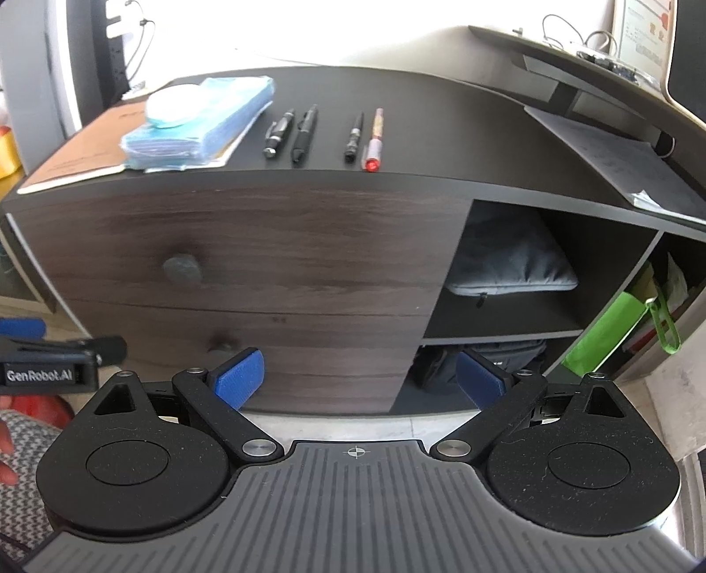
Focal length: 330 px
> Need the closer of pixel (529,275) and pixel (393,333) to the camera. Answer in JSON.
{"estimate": "pixel (393,333)"}
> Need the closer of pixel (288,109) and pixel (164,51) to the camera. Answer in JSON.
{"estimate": "pixel (288,109)"}
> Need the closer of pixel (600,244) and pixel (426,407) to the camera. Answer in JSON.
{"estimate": "pixel (600,244)"}
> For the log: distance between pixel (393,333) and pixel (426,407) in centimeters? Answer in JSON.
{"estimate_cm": 34.3}
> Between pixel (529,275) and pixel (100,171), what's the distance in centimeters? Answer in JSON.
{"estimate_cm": 61.6}
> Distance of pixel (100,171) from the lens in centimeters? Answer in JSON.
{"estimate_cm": 23.6}
